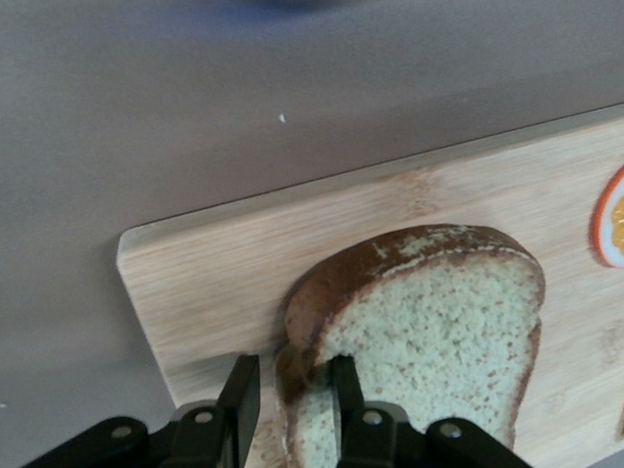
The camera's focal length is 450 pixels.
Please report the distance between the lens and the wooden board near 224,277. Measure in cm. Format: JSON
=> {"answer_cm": 14.6}
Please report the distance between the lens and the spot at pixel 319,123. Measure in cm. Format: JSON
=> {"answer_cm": 14.9}
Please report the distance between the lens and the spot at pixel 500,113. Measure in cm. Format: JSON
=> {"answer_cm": 16.8}
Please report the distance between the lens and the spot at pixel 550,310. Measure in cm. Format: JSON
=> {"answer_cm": 20.5}
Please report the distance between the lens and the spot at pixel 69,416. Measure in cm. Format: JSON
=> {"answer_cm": 16.8}
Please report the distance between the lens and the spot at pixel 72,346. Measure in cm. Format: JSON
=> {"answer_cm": 15.7}
